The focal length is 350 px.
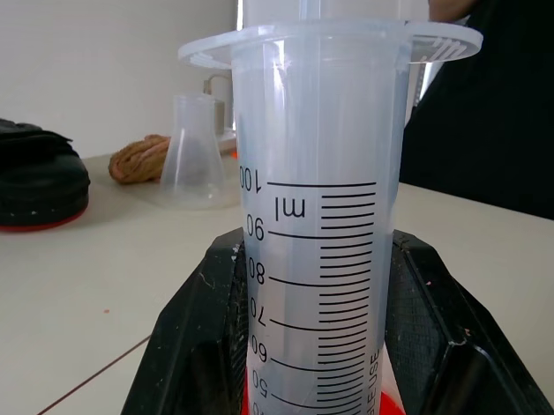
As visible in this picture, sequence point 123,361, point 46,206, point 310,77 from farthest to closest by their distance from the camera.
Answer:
point 46,206 > point 123,361 > point 310,77

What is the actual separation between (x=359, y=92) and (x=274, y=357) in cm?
6.1

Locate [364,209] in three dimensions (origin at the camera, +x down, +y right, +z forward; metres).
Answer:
(0.000, 0.018, 0.070)

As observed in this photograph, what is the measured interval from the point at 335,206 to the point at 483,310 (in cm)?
3.2

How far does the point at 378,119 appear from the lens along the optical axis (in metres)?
0.068

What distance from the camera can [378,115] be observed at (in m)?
0.068

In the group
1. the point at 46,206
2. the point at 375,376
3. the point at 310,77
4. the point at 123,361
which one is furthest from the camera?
the point at 46,206

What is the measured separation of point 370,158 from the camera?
0.224ft

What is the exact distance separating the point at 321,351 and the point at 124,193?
1.334 feet

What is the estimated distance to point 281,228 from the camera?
0.071m

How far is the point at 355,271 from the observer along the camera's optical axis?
7.2 centimetres

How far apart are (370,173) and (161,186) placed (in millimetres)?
365

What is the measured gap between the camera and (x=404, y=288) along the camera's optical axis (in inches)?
2.82

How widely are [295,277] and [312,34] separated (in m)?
0.047

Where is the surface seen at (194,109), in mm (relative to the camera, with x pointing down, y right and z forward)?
(-110, -92, 392)

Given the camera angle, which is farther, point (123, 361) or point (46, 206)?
point (46, 206)

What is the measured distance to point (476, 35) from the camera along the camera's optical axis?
0.234 feet

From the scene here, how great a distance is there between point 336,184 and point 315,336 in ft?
0.110

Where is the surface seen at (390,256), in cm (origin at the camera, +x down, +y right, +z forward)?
(1.1, 2.5, 7.8)

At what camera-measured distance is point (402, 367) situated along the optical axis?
73mm

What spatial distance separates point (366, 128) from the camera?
0.221ft

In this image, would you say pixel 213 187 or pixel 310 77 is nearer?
pixel 310 77

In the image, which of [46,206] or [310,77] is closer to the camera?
[310,77]
